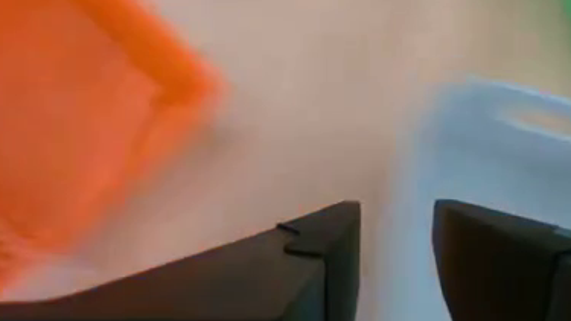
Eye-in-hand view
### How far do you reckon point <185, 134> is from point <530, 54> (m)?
0.193 metres

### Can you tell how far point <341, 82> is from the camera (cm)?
25.1 centimetres

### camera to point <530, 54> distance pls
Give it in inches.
10.3 inches

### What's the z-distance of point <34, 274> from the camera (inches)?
9.0 inches

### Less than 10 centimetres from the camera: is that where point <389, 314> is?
no

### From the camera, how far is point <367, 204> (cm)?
24.2 centimetres

